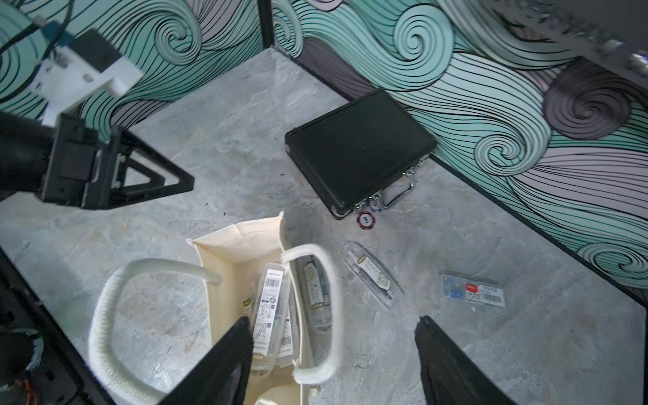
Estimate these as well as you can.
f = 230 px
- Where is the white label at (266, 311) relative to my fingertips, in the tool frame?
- Move the gripper 3.5 inches to the left, 7.4 inches down and 6.4 inches forward.
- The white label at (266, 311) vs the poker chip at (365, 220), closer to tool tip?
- It's the white label.
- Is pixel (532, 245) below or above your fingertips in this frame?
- Pixel (532, 245) appears above the fingertips in the frame.
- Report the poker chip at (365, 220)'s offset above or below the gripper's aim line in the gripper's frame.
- The up/down move of the end effector in its own frame that lines it up with the poker chip at (365, 220) is 6.6 inches down.
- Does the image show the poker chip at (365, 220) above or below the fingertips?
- In the image, the poker chip at (365, 220) is above the fingertips.
